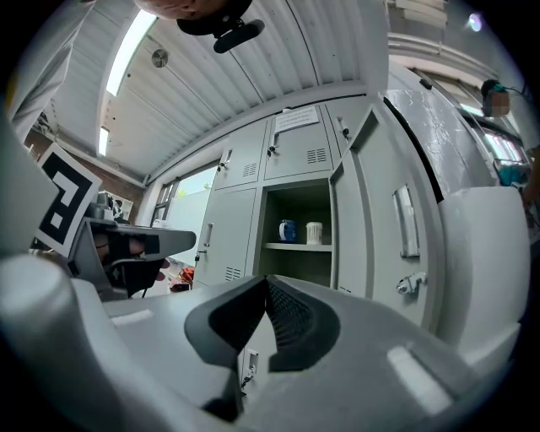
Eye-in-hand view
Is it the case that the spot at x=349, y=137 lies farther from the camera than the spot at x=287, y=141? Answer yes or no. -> no
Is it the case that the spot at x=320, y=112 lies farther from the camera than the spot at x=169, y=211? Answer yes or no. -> no
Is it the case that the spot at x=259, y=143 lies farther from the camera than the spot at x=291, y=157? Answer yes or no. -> yes
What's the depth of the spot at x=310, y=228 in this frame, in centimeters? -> 42.4
